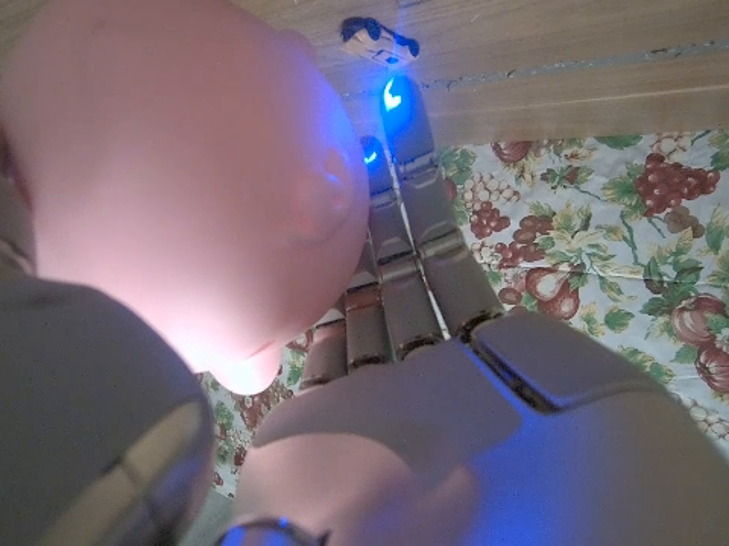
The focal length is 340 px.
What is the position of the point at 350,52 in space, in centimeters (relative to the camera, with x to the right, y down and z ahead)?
(-1.3, -16.8, 28.4)

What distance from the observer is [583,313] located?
54.8 cm

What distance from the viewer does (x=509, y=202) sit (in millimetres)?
585

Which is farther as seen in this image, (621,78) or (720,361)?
(720,361)

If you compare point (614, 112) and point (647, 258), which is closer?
point (614, 112)

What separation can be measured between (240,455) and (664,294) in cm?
97.2

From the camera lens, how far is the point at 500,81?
35.4 centimetres

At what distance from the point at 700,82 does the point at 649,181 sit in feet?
0.645

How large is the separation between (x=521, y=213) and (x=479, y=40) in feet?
1.150

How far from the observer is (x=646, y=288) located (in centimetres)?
51.7

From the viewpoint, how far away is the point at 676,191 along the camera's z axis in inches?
19.78

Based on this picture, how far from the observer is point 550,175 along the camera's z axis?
1.840ft

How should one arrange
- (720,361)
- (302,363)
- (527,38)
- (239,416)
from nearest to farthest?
(527,38), (720,361), (302,363), (239,416)

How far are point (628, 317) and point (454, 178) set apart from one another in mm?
335

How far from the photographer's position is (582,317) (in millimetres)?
549

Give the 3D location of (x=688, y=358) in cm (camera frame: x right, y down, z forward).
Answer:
(46.4, 11.4, 50.2)

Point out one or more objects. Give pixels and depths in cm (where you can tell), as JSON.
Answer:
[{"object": "toy car", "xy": [378, 32], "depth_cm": 26.4}, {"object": "piggy bank", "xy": [170, 182]}]

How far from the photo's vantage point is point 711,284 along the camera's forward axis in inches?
19.29
